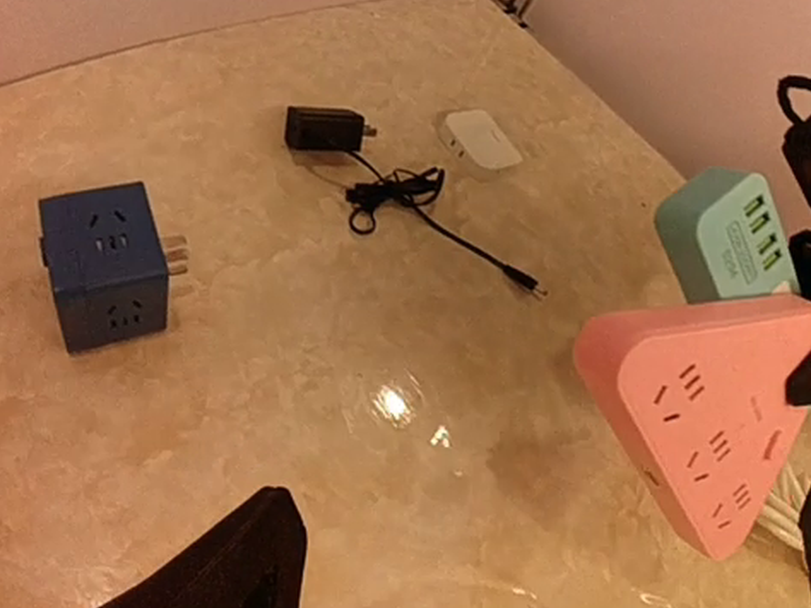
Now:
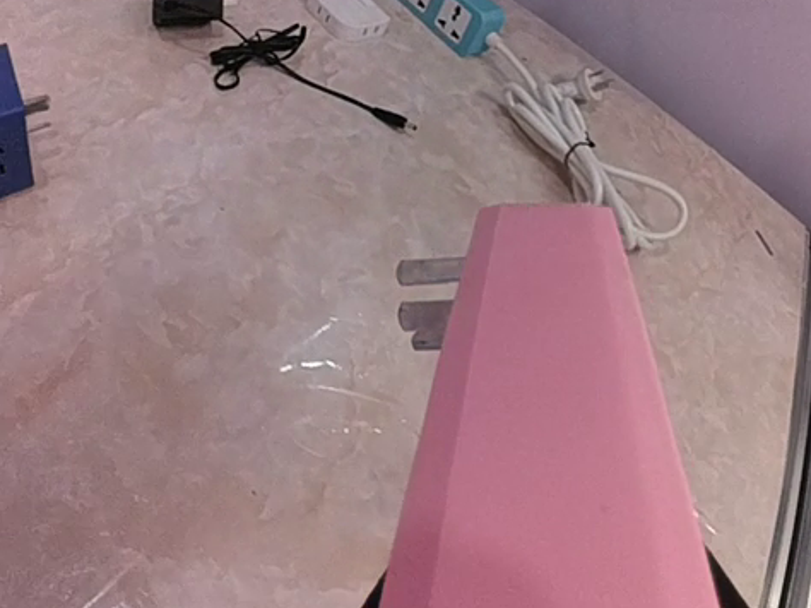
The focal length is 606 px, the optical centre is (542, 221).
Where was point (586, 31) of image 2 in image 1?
[696, 165]
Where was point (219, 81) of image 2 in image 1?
[355, 223]
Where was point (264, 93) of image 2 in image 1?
[399, 241]
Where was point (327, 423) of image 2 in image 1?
[454, 599]
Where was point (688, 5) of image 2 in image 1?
hidden
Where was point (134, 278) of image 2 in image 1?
[273, 445]
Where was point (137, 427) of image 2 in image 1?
hidden
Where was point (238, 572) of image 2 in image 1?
out of view
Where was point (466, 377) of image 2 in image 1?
moved
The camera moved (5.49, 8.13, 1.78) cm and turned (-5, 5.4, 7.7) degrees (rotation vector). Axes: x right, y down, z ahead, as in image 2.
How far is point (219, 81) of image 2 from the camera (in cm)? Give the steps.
In image 1: (355, 223)
Lens distortion: too large to triangulate
Depth by eye ≈ 36.4 cm
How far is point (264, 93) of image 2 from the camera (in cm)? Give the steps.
In image 1: (399, 241)
Lens distortion: too large to triangulate
Depth by eye ≈ 37.8 cm
